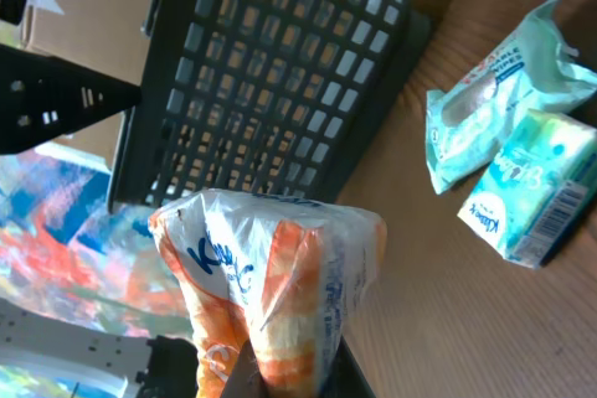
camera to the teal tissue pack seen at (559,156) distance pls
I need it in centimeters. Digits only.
19.3
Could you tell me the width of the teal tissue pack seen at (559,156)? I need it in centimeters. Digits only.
5.1
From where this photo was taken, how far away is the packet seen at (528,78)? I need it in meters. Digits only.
0.227
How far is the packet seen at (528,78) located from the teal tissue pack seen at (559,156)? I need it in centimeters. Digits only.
6.0
